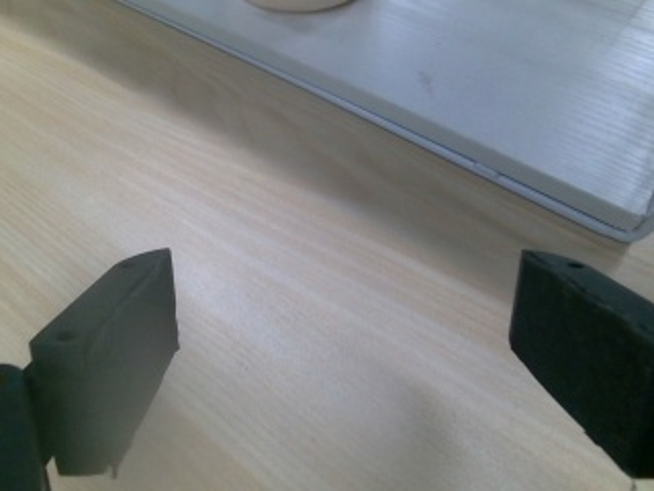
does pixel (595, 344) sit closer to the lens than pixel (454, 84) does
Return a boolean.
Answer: true
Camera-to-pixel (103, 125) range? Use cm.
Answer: 20.0
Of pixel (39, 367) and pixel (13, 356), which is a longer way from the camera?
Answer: pixel (13, 356)
